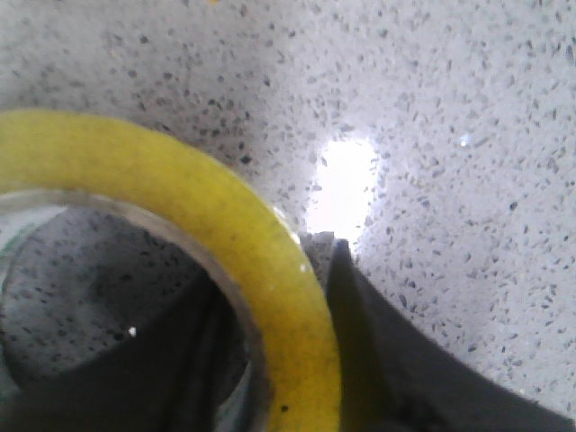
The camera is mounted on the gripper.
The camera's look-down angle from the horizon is 84 degrees.
